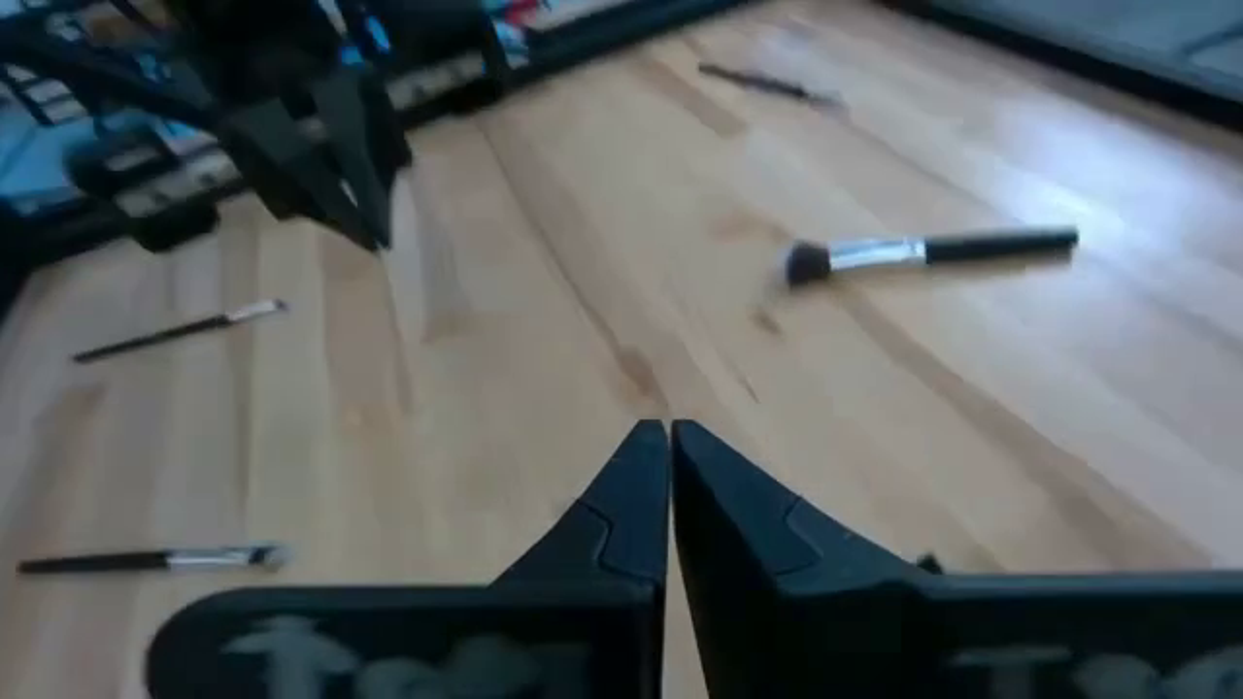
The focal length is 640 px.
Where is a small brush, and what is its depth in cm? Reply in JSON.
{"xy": [812, 261], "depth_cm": 31.6}
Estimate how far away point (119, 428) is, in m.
0.347
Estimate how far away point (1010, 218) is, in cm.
32.5
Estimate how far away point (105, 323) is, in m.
0.424
